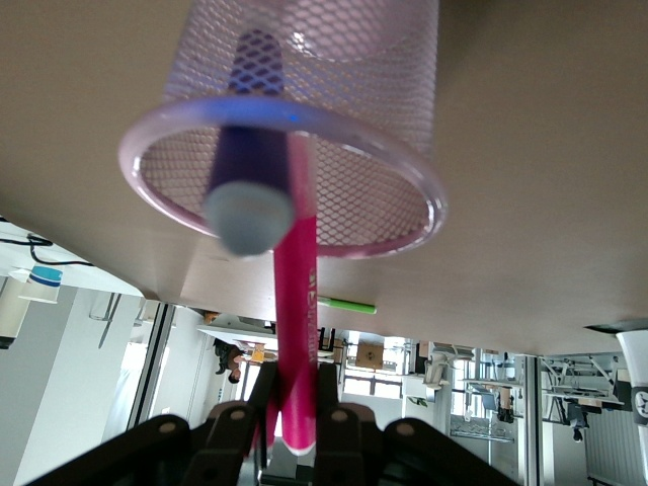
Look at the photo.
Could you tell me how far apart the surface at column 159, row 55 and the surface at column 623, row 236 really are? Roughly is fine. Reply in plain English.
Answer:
As the crow flies, the surface at column 159, row 55 to the surface at column 623, row 236 is 14 inches.
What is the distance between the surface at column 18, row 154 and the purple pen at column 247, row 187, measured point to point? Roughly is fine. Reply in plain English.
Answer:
A string stretched from the surface at column 18, row 154 to the purple pen at column 247, row 187 would measure 14 inches.
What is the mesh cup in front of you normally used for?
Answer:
Holding desk stationery
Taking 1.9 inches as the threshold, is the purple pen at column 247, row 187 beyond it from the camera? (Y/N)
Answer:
Y.
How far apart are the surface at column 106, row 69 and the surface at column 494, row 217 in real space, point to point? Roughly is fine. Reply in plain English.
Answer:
The distance of the surface at column 106, row 69 from the surface at column 494, row 217 is about 11 inches.
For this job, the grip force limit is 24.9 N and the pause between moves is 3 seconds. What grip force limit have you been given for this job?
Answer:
My grip force limit for this job is 24.9 N.
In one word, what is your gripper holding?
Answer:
Marker
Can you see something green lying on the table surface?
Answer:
Yes, there is.
